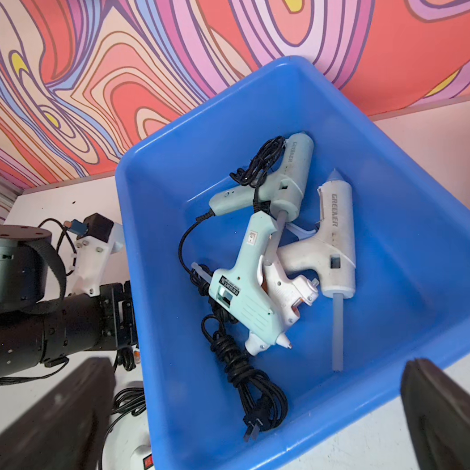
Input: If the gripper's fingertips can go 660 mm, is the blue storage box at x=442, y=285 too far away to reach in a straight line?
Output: no
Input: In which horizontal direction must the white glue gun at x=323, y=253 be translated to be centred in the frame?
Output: left
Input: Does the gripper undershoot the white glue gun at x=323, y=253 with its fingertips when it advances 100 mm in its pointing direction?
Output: yes
